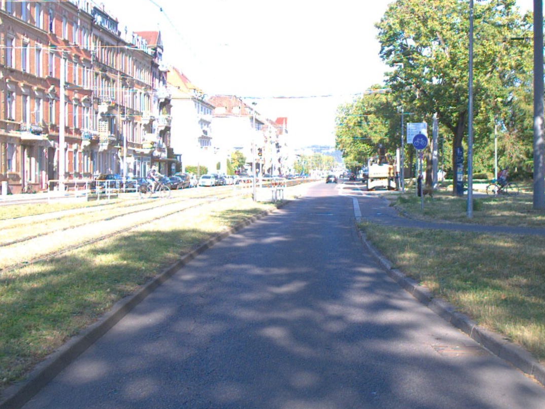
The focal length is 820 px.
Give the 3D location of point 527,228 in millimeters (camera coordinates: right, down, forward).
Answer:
(6170, 540, 19753)

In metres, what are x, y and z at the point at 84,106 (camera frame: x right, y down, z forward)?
(-17.65, -8.84, 76.80)

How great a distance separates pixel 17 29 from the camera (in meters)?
61.2

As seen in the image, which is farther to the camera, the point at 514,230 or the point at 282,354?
the point at 514,230

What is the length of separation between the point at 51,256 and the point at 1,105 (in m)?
48.3

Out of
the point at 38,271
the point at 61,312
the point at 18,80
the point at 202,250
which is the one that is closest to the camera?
the point at 61,312

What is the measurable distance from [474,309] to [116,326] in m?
3.83

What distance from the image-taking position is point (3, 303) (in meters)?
8.32

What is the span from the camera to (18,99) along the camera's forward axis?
201 ft

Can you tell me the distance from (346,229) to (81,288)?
1475 cm

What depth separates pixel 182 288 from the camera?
1135 cm

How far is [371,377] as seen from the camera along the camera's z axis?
21.1 feet

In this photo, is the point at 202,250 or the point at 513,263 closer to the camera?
the point at 513,263

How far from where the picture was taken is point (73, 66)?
73.5 m

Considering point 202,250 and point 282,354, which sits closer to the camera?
point 282,354

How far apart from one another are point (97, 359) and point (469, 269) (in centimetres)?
600

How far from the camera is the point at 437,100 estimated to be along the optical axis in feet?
164

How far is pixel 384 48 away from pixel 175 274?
5944 cm

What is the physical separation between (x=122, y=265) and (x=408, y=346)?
5287mm

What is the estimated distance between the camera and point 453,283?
10.7 metres

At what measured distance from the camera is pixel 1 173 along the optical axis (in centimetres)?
5802

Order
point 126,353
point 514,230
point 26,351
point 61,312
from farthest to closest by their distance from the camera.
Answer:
point 514,230
point 61,312
point 126,353
point 26,351

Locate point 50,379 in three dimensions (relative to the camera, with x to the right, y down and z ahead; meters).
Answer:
(-1.64, 1.23, 6.09)
